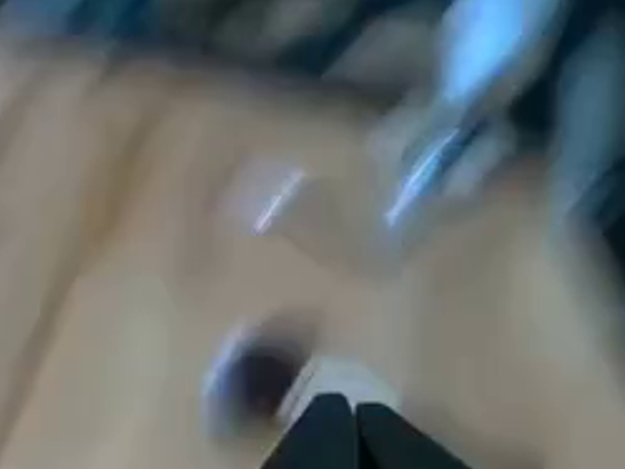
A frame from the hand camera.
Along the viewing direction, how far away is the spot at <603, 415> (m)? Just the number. 0.430
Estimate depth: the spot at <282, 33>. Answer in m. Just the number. 0.738
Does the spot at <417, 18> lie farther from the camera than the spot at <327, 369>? yes
